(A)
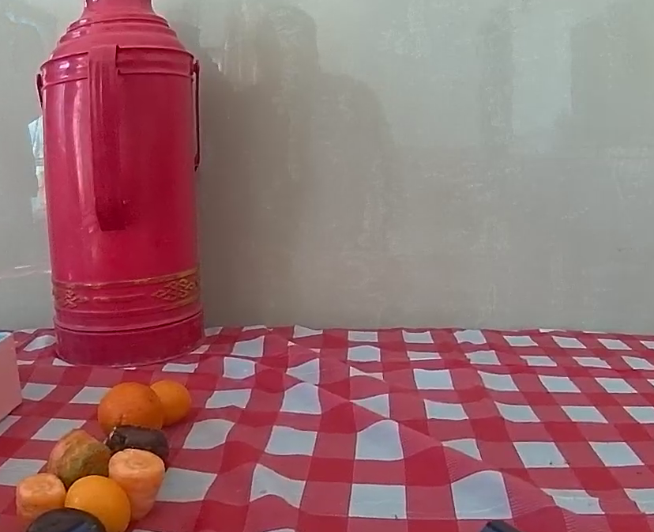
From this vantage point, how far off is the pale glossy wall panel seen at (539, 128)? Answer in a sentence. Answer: Seen from the camera, the pale glossy wall panel seen at (539, 128) lies at a depth of 62.0cm.
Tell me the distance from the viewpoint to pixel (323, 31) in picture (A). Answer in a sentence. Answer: Pixel (323, 31) in picture (A) has a depth from the camera of 61.2cm.
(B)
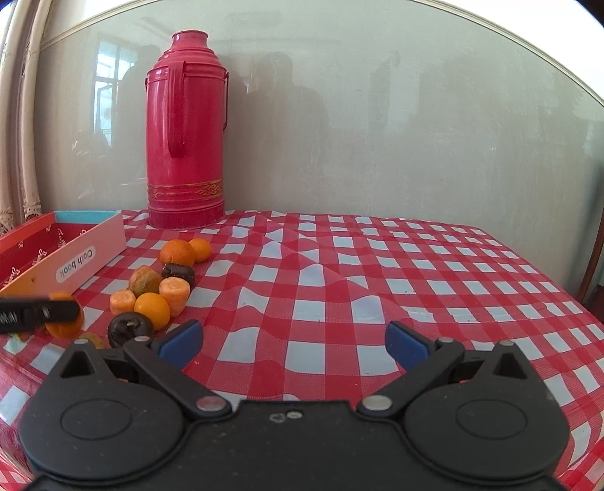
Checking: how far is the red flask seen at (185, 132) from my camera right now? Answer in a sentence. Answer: Looking through the camera, the red flask seen at (185, 132) is about 39.0cm away.
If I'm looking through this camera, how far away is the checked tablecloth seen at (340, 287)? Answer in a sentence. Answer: The depth of the checked tablecloth seen at (340, 287) is 30.0cm.
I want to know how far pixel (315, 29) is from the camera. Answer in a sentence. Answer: The camera sees pixel (315, 29) at a depth of 44.2cm.
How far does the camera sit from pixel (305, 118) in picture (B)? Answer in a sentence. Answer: Pixel (305, 118) in picture (B) sits 52.5cm from the camera.
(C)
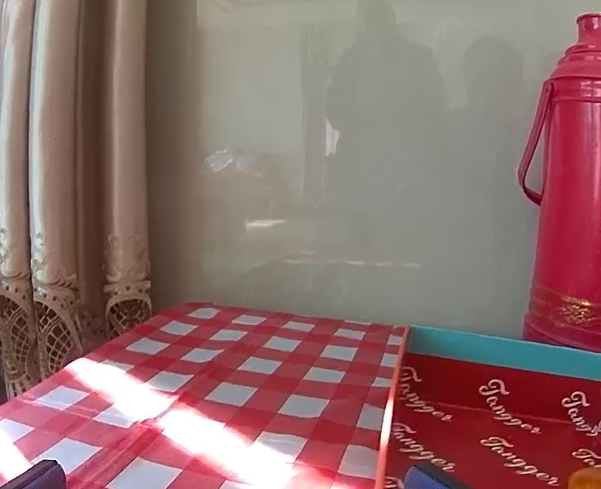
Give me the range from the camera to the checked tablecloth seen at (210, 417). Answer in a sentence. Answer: The depth of the checked tablecloth seen at (210, 417) is 33.1cm.
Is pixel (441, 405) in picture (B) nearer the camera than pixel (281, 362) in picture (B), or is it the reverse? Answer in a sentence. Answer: For pixel (441, 405) in picture (B) versus pixel (281, 362) in picture (B), closer to the camera is pixel (441, 405) in picture (B).
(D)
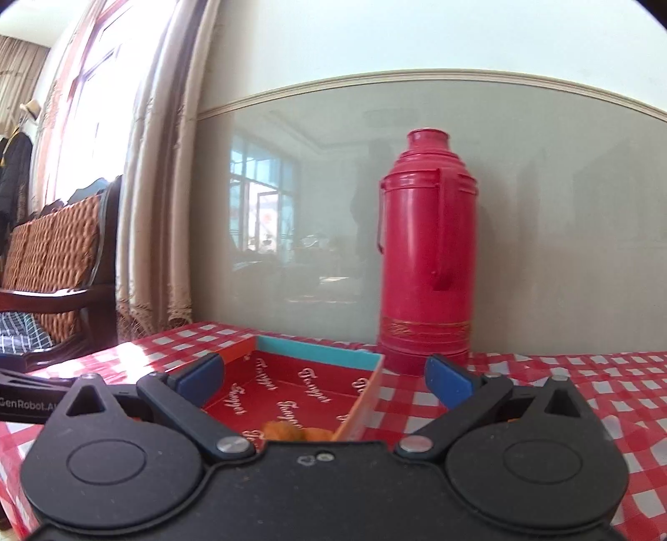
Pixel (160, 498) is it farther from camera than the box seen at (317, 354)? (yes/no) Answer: no
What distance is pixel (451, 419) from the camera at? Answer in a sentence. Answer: The camera depth at pixel (451, 419) is 6.5cm.
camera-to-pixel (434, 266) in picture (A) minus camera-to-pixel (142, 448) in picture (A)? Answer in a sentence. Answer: Seen from the camera, pixel (434, 266) in picture (A) lies further off than pixel (142, 448) in picture (A) by about 34.0cm.
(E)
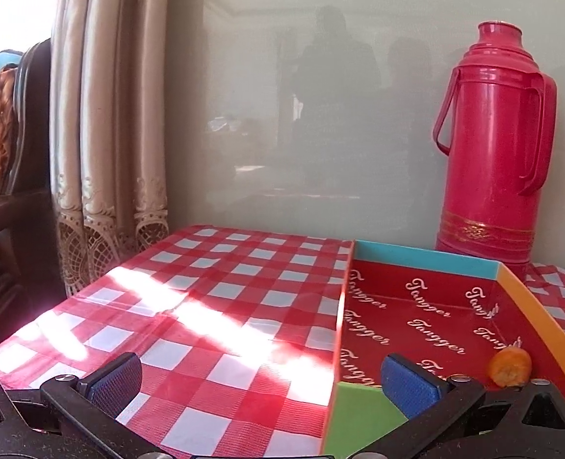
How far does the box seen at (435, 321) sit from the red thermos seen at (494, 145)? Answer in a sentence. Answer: Between the red thermos seen at (494, 145) and the box seen at (435, 321), the distance is 24.5cm.
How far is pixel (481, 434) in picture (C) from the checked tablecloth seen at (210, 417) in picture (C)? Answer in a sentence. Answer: A straight line from pixel (481, 434) in picture (C) to the checked tablecloth seen at (210, 417) in picture (C) would be 18.9cm long.
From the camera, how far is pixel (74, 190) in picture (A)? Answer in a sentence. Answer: Pixel (74, 190) in picture (A) has a depth from the camera of 48.7cm.
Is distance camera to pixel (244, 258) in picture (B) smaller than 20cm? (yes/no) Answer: no
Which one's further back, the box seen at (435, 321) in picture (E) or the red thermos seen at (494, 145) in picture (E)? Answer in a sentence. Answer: Of the box seen at (435, 321) in picture (E) and the red thermos seen at (494, 145) in picture (E), the one with the larger depth is the red thermos.
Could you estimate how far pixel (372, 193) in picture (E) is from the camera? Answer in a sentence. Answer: The distance from the camera to pixel (372, 193) in picture (E) comes out to 59.9cm.
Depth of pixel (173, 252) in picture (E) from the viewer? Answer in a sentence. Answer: The range from the camera to pixel (173, 252) in picture (E) is 48.3cm.
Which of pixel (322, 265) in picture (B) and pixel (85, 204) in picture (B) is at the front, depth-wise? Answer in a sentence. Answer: Pixel (322, 265) in picture (B) and pixel (85, 204) in picture (B) differ in depth, and the closer of them is pixel (322, 265) in picture (B).
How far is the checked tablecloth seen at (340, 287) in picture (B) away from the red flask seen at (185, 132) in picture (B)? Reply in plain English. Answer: Straight-line distance, the checked tablecloth seen at (340, 287) in picture (B) to the red flask seen at (185, 132) in picture (B): 33.2cm.
